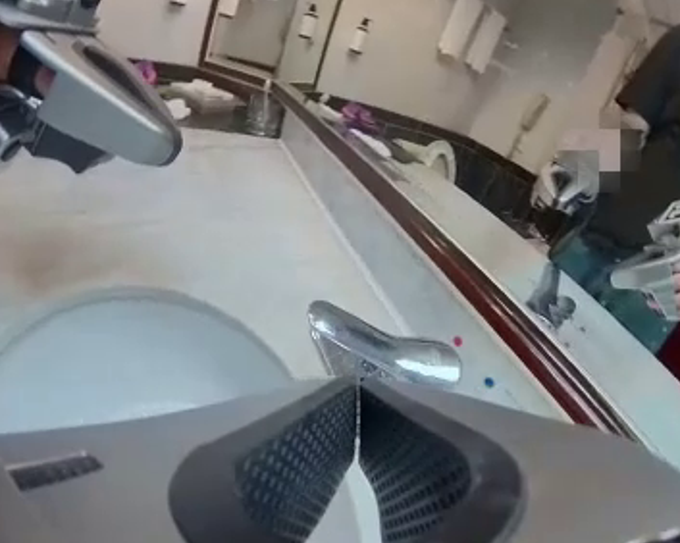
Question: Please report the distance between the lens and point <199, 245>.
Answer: Its depth is about 14.9 in.

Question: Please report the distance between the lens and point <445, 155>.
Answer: Its depth is about 56.4 in.

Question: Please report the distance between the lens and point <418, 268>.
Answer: Its depth is about 13.3 in.

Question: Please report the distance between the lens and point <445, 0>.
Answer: Its depth is about 40.1 in.

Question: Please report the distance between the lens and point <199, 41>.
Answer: Its depth is about 34.0 in.

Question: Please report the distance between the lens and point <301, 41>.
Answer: Its depth is about 41.6 in.

